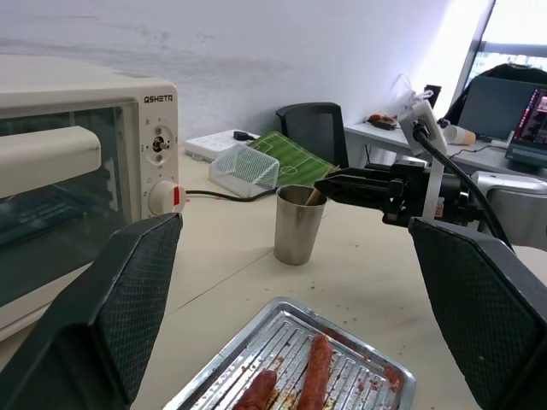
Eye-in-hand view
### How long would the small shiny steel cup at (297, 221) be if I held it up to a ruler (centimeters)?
10 centimeters end to end.

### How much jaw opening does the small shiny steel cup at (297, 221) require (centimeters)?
Something like 5 centimeters.

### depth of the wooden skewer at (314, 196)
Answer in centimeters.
Its depth is about 40 centimeters.

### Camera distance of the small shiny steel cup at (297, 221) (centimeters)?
39 centimeters or so.

